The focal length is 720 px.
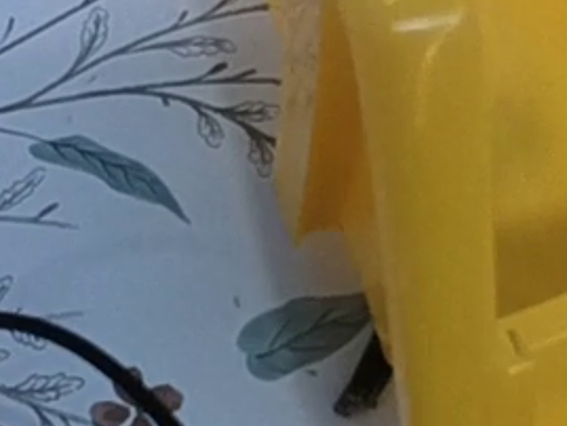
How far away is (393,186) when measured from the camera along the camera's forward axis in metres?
0.06

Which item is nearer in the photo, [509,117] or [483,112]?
[483,112]

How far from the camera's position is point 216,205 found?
5.28 inches

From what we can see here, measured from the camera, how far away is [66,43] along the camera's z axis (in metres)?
0.15

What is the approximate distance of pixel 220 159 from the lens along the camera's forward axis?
5.44 inches

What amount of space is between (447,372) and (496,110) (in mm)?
84

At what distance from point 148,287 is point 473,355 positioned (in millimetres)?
71

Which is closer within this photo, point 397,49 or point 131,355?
point 397,49

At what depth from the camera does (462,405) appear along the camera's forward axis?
7.4cm

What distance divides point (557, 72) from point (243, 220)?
2.97 inches

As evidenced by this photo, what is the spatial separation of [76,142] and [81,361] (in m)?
0.04

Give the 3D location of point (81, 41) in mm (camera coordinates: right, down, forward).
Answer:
(-44, -37, 149)

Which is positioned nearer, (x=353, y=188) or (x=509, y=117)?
(x=353, y=188)

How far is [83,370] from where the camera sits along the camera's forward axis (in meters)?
0.12

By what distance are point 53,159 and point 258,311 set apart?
0.166 ft

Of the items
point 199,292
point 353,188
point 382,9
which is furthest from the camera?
point 199,292

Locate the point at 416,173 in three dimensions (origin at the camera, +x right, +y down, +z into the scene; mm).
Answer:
(11, -3, 61)

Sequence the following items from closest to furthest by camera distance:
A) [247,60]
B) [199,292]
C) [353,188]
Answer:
[353,188]
[199,292]
[247,60]

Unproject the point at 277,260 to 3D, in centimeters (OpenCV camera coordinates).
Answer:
(-0.1, 0.9, 13.0)

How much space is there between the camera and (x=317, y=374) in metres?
0.12

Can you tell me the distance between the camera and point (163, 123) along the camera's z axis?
14.1 cm

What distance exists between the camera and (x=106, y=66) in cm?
14.6
